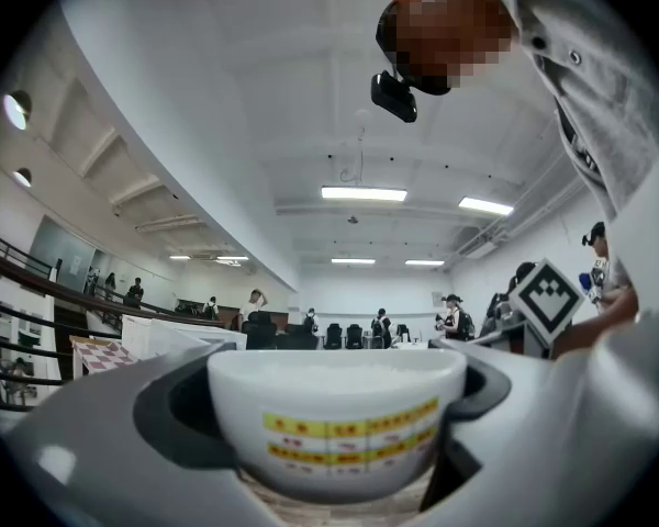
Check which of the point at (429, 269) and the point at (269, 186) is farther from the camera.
the point at (429, 269)
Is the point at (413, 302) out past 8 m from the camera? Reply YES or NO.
NO
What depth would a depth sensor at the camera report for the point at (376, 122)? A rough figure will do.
1.8 m
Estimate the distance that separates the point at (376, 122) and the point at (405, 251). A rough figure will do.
4.3 m
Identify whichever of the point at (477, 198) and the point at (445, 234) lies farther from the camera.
the point at (445, 234)
